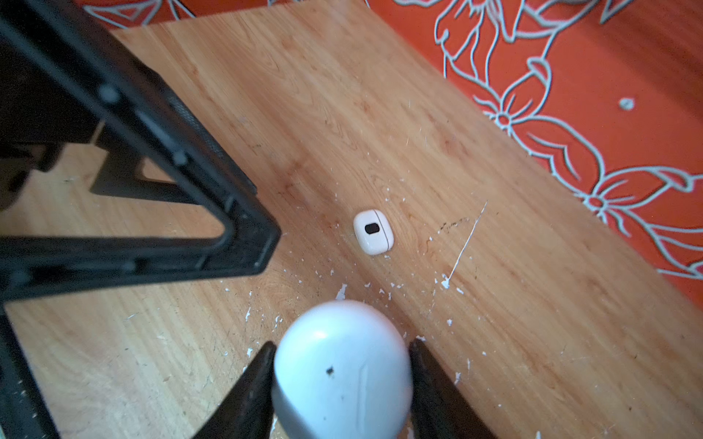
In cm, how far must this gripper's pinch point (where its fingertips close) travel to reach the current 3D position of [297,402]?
2.2

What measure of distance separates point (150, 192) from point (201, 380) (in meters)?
0.166

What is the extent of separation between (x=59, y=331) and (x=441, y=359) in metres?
0.358

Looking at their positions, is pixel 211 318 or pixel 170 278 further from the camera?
pixel 211 318

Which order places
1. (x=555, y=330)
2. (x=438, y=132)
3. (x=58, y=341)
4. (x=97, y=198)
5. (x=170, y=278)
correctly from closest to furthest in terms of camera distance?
1. (x=170, y=278)
2. (x=58, y=341)
3. (x=97, y=198)
4. (x=555, y=330)
5. (x=438, y=132)

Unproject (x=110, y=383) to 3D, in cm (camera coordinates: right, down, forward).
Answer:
(-18.8, 13.0, 19.9)

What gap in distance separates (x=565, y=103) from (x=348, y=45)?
0.425 metres

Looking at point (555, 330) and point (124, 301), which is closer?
point (124, 301)

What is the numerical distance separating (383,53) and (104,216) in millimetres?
539

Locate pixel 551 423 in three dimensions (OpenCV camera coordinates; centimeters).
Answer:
(23.3, 22.2, 27.6)

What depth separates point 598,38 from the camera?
391 millimetres

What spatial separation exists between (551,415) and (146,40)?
712mm

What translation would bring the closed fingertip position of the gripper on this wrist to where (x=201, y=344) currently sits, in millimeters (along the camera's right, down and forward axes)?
(-129, 63, 132)

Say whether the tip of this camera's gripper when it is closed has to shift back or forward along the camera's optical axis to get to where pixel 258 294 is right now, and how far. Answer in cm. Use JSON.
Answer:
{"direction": "forward", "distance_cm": 16.2}

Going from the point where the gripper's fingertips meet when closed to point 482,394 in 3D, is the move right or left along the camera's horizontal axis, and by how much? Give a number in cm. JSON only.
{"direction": "right", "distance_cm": 15.4}

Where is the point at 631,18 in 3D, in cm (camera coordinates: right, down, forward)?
(42.2, -26.6, 36.1)

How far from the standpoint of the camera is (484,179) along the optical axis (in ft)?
1.420

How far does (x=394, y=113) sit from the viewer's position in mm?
450

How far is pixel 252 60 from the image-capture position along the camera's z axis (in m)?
0.414

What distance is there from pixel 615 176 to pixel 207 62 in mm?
733

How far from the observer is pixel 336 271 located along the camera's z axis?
0.948 ft

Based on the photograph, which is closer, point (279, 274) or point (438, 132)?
point (279, 274)

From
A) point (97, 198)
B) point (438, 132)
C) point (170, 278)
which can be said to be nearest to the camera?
point (170, 278)

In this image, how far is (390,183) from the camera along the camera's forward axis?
14.62 inches

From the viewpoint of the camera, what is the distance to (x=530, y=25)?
43.9 centimetres

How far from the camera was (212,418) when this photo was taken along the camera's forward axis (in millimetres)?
61

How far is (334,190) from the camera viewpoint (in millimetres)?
340
